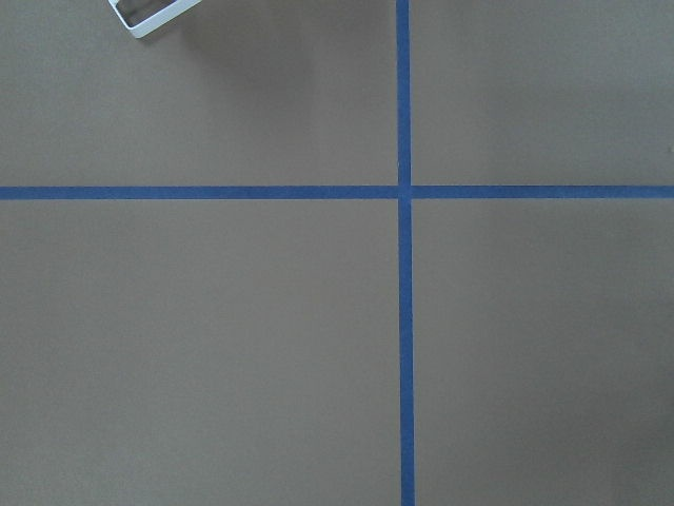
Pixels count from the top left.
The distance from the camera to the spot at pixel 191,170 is thirty-seven centimetres.
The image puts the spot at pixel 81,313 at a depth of thirty-seven centimetres.
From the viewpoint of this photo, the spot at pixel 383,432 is thirty-seven centimetres away.
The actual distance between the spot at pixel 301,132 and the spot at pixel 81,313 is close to twenty-one centimetres.
